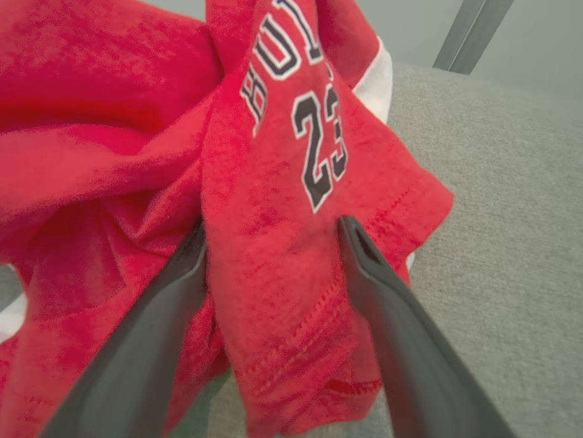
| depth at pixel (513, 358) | 0.13 metres |
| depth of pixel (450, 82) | 0.28 metres |
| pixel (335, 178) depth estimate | 0.11 metres |
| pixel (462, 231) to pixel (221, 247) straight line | 0.14 metres |
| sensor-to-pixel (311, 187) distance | 0.09 metres |
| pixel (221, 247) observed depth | 0.08 metres |
